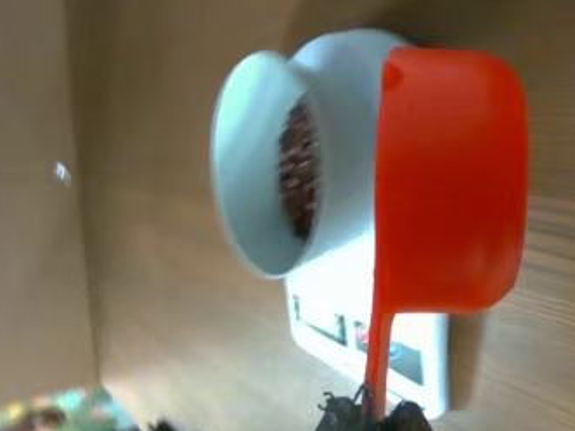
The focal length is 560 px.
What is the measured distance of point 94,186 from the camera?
3.242 ft

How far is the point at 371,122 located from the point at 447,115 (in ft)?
0.681

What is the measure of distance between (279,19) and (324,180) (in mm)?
228

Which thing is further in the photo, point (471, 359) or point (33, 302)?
point (33, 302)

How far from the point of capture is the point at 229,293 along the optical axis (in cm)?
57.4

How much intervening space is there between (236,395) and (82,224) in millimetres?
616

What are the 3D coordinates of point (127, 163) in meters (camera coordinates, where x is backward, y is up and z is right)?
(-0.818, 0.071, -0.213)

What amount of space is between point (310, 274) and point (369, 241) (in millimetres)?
88

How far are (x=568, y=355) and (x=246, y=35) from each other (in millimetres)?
367

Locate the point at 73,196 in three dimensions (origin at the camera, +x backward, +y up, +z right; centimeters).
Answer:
(-107.6, 3.3, -37.1)

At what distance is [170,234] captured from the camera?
69.8 cm

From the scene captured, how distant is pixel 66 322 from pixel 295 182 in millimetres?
877

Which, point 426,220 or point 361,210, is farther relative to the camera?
point 361,210

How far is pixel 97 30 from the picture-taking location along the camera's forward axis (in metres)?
0.876

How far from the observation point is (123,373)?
95.2cm

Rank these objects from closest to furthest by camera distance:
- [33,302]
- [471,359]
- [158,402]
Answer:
[471,359]
[158,402]
[33,302]

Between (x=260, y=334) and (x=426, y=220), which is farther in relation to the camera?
(x=260, y=334)

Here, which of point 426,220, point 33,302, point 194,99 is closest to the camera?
point 426,220

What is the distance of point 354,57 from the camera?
0.303 meters

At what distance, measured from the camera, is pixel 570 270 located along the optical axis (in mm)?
244

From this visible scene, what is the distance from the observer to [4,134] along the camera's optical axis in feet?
3.335

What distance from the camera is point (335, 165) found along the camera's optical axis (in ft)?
0.874

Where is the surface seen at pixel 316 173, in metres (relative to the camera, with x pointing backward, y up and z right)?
(-0.322, 0.024, 0.017)
